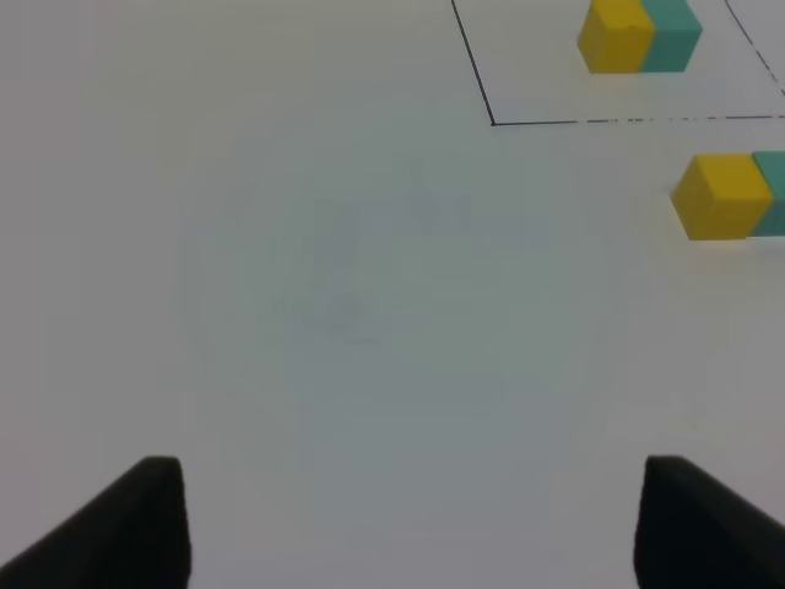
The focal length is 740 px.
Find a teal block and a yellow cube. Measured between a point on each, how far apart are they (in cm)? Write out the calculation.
Teal block: pixel (769, 162), depth: about 48.5 cm
Yellow cube: pixel (724, 195), depth: about 46.7 cm
Offset in the image plane: about 4.4 cm
Depth offset = 48.5 - 46.7 = 1.8 cm
Distance = sqrt(offset in the image plane^2 + depth offset^2) = sqrt(4.4^2 + 1.8^2) = 4.8 cm
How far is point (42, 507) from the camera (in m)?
0.35
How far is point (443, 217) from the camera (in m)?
0.48
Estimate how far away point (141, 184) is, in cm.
48.6
